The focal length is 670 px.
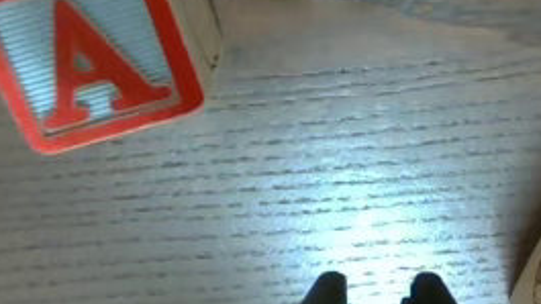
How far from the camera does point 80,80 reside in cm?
10.7

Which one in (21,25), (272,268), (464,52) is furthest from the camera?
(272,268)

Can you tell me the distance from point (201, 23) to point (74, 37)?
0.021 m

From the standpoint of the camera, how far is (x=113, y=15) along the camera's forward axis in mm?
102

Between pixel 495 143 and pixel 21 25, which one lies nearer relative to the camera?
pixel 21 25

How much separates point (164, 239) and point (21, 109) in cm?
5.5

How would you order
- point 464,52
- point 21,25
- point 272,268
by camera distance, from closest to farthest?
point 21,25
point 464,52
point 272,268

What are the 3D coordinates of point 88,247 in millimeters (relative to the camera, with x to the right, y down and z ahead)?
(-39, 20, 157)

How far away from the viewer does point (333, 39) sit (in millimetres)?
134

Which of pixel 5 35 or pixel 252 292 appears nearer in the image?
pixel 5 35

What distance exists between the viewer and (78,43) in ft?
0.342

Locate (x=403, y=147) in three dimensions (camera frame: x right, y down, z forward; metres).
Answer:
(0.029, -0.001, 0.145)

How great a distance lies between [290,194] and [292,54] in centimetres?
3.3

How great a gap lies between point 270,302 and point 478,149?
61mm

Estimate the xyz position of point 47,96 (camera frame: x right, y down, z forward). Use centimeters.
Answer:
(-3.4, -0.9, 10.8)

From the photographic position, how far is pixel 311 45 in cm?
13.5

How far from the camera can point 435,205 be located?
0.495 feet

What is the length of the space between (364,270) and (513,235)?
3.6 cm

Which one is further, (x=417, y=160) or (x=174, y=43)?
(x=417, y=160)

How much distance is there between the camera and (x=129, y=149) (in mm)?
146

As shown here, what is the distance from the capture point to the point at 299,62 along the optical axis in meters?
0.136

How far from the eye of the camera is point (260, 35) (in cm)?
13.4

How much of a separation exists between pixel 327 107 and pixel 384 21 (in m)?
0.022
